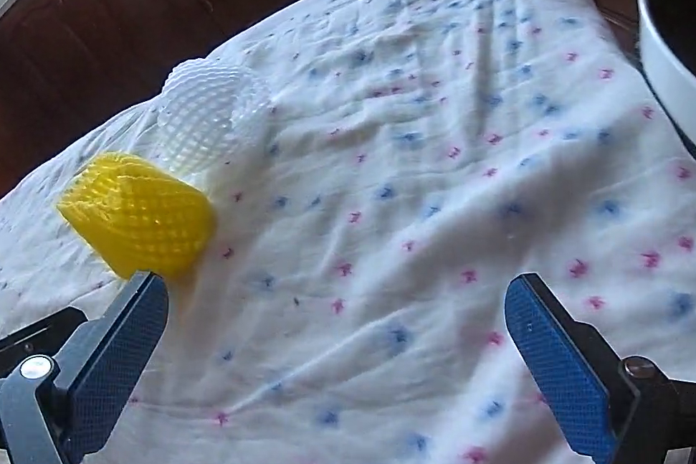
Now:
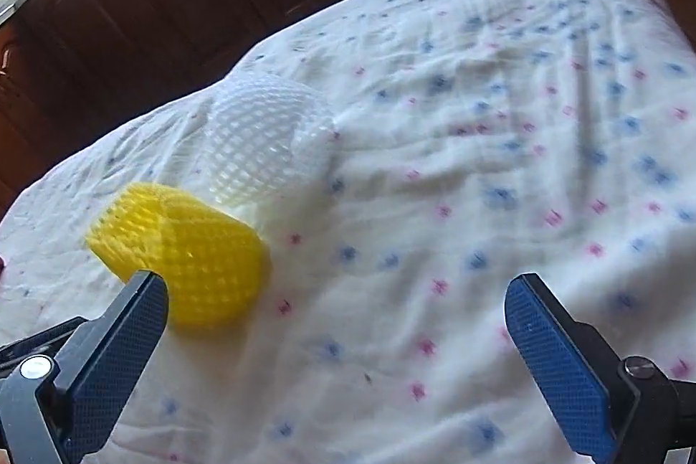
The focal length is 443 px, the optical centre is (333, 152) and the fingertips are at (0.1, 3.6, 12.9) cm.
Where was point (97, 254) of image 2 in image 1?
[67, 220]
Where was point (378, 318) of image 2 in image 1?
[305, 250]
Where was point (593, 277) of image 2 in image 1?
[484, 192]
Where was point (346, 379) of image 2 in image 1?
[278, 305]
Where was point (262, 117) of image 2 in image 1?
[204, 92]
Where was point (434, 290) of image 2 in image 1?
[350, 220]
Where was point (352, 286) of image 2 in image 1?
[283, 227]
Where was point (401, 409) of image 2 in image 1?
[324, 323]
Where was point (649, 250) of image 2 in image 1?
[535, 165]
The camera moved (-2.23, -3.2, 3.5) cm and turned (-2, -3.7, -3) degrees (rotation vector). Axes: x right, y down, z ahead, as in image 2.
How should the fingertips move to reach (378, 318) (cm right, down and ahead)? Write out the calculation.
In image 1: (305, 250)
Lens distortion: too large to triangulate
Estimated depth ≈ 18.4 cm
Right of the camera ≈ 2.0 cm
Down from the camera ≈ 7.3 cm
From the fingertips = (right, down, depth) − fingertips = (2.0, 7.3, 18.4) − (0.1, 3.6, 12.9) = (1.9, 3.7, 5.5) cm
Between the fingers? no
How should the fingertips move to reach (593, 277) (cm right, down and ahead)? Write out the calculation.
In image 1: (484, 192)
Lens distortion: too large to triangulate
Estimated depth ≈ 14.1 cm
Right of the camera ≈ 9.8 cm
Down from the camera ≈ 4.7 cm
From the fingertips = (right, down, depth) − fingertips = (9.8, 4.7, 14.1) − (0.1, 3.6, 12.9) = (9.7, 1.1, 1.2) cm
Between the fingers? no
